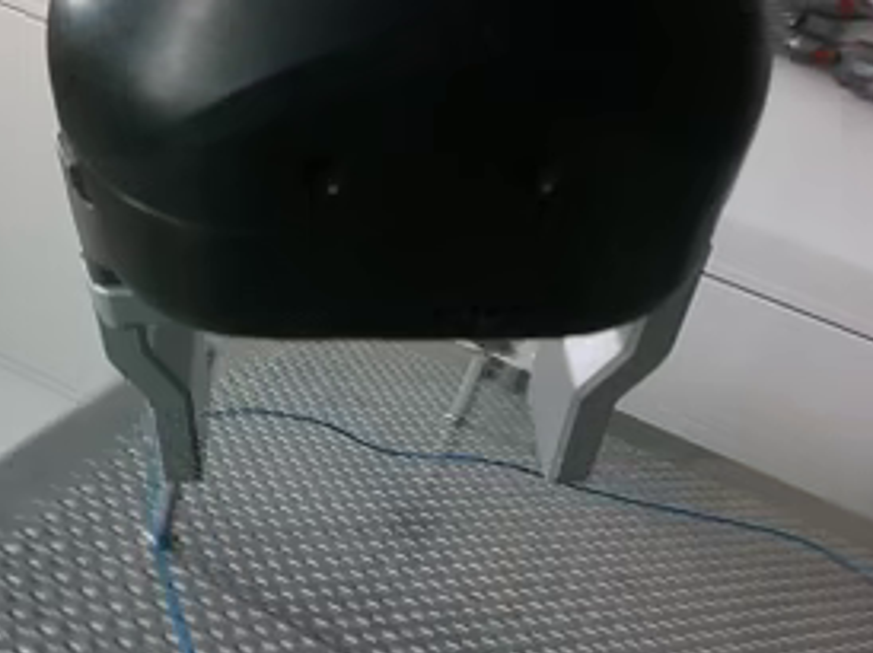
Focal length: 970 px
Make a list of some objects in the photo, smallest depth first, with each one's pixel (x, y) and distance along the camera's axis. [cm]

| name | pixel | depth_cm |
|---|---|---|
| small metal rod | [164, 523] | 63.0 |
| small metal rod | [473, 377] | 93.1 |

